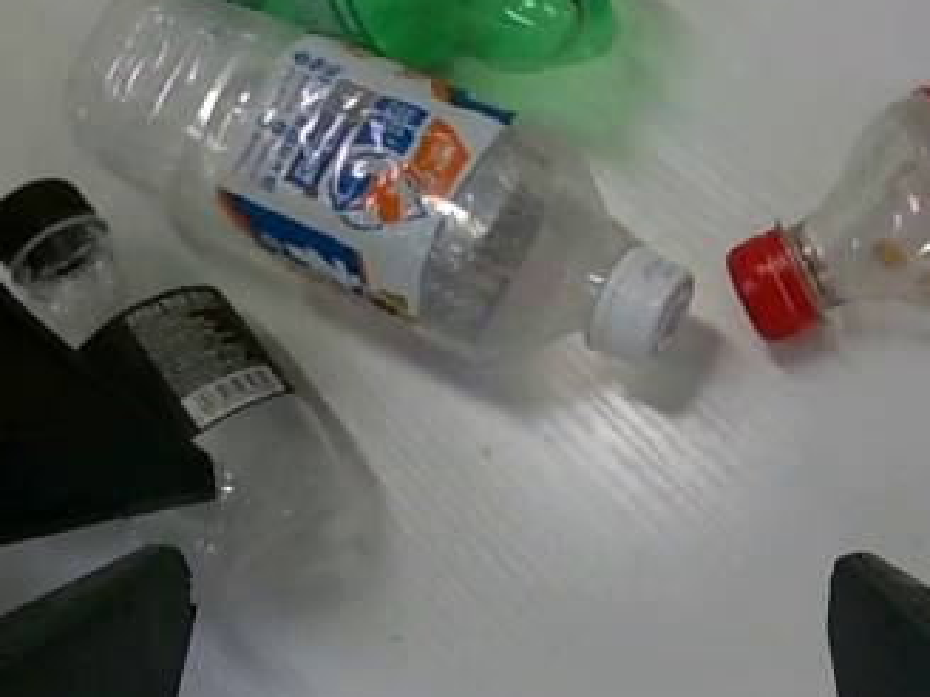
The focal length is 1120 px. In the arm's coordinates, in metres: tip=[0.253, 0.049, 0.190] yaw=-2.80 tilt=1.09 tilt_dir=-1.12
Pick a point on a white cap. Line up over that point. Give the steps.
White cap: at (645, 298)
Going straight down, the gripper lands at: (661, 629)
Gap right in the image ≈ 0.003 m
Gap up in the image ≈ 0.084 m
Image right, in the arm's axes = (cos(yaw), sin(yaw)) = (cos(-2.80), sin(-2.80)) = (-0.942, -0.335)
Image up, in the arm's axes = (-sin(yaw), cos(yaw)) = (0.335, -0.942)
Move = gap right × image right + gap up × image up = 0.003 × (-0.942, -0.335) + 0.084 × (0.335, -0.942) = (0.025, -0.080) m
New position = tip + move = (0.253, 0.049) + (0.025, -0.080) = (0.278, -0.031) m
Length of the move = √(0.025² + (-0.080)²) = 0.084 m
Lined up to begin with (within 0.02 m)? 0.084 ≥ 0.02, so no
